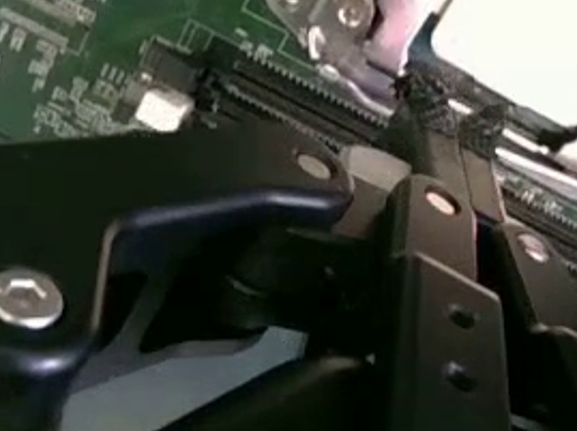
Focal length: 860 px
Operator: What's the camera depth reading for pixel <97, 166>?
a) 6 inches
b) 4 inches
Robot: b
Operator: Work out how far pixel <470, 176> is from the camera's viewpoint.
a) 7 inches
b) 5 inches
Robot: b
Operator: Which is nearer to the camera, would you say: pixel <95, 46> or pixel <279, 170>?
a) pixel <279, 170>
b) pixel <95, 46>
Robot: a
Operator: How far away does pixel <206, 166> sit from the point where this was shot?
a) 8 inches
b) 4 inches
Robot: b
